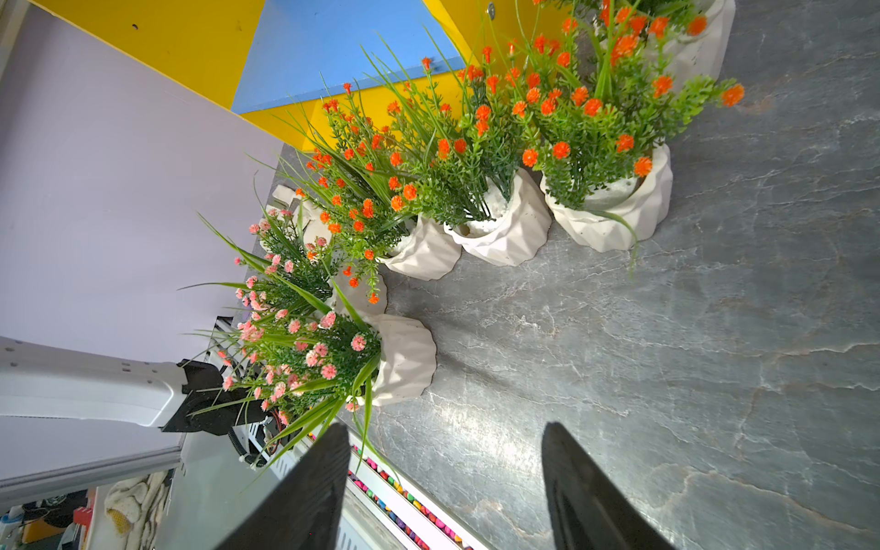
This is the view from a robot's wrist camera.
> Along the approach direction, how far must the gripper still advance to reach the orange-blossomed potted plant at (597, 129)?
It's 12.0 cm.
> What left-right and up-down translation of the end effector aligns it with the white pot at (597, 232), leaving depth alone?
11.5 cm right and 0.6 cm up, then it's aligned.
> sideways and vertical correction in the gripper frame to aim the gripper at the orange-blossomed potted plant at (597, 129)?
In gripper coordinates, pointing the fingers straight at the orange-blossomed potted plant at (597, 129) calls for a shift of 8.3 cm right and 7.6 cm up.
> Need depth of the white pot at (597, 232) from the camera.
23.3 cm or so.
